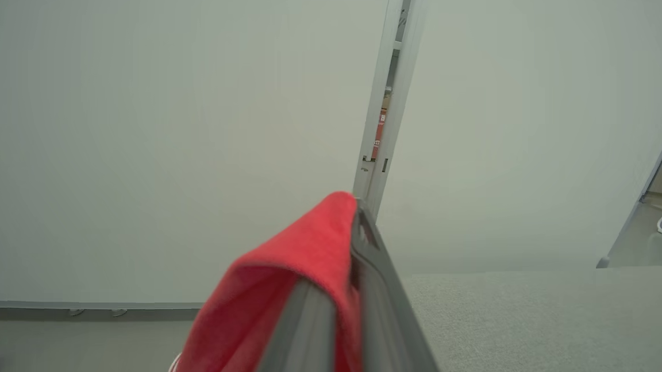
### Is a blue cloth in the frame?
No

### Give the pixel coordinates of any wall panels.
column 143, row 121

